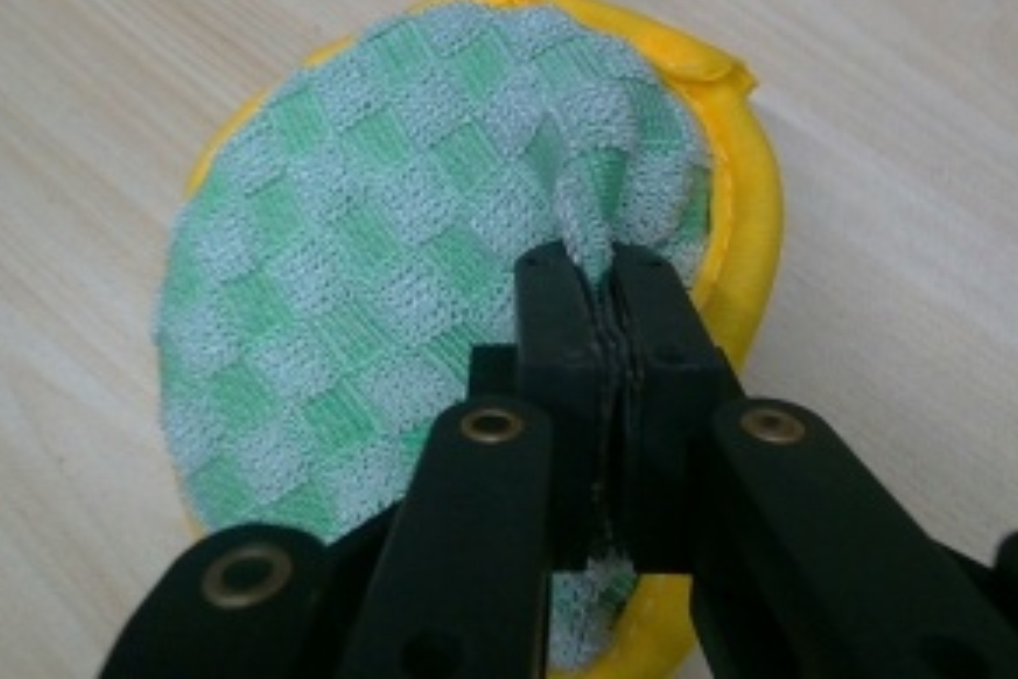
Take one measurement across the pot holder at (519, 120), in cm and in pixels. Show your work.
True size ~ 11.8 cm
Edge pixels: (182, 494), (715, 51)
Size in pixels = sqrt((715 - 182)**2 + (494 - 51)**2) = 693 px
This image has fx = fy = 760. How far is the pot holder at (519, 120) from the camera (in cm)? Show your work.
Depth = focal length * true size / size in pixels = 760 * 11.8 / 693 = 12.9 cm
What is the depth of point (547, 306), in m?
0.089
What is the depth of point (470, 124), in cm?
12.7
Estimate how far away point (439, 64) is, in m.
0.134
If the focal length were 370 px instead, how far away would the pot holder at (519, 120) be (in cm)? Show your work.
Depth = focal length * true size / size in pixels = 370 * 11.8 / 693 = 6.3 cm
